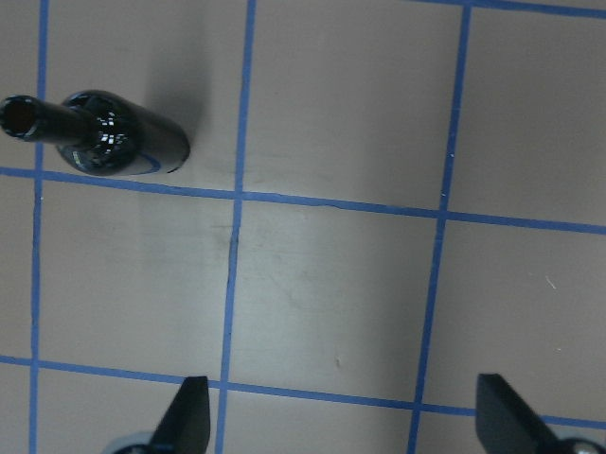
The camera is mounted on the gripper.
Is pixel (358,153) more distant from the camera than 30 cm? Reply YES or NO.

YES

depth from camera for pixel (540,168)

50.4 cm

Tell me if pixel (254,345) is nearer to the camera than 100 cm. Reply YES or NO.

YES

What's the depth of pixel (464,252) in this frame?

51.8 cm

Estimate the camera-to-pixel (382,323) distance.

53.0 cm

